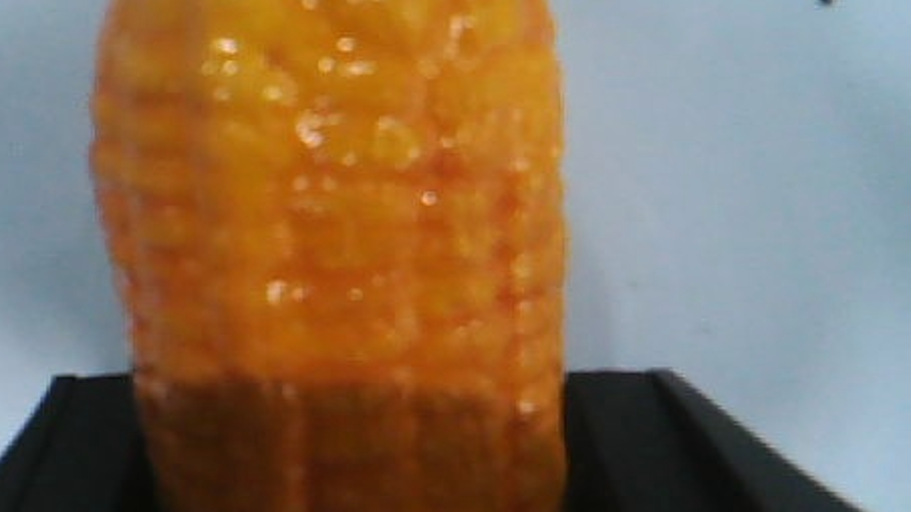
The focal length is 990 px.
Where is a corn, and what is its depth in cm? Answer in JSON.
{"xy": [327, 103], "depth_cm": 8.0}
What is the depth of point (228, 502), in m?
0.09
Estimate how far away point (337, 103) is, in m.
0.08
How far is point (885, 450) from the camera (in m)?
0.13
